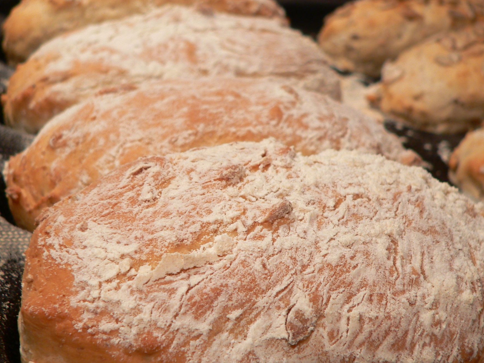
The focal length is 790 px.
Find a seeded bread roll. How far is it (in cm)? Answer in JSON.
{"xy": [177, 132], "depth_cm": 25.8}
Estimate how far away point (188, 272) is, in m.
0.212
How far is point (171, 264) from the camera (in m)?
0.212
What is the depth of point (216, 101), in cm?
26.8
